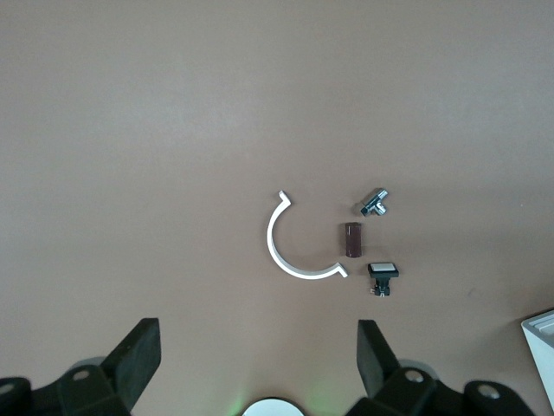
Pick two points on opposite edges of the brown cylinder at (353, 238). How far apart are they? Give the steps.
Real size ≈ 6.2 cm
Endpoints: (353, 223), (353, 256)
Size in the image = 256 − 223 = 33 px
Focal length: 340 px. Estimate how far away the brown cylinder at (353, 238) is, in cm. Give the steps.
Distance = focal length × real size ÷ size in the image = 340 × 6.2 ÷ 33 = 63.9 cm
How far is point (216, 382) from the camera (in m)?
0.713
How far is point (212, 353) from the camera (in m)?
0.700
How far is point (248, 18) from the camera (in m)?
0.573
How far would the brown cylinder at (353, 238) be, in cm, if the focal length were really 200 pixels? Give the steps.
Distance = focal length × real size ÷ size in the image = 200 × 6.2 ÷ 33 = 37.6 cm
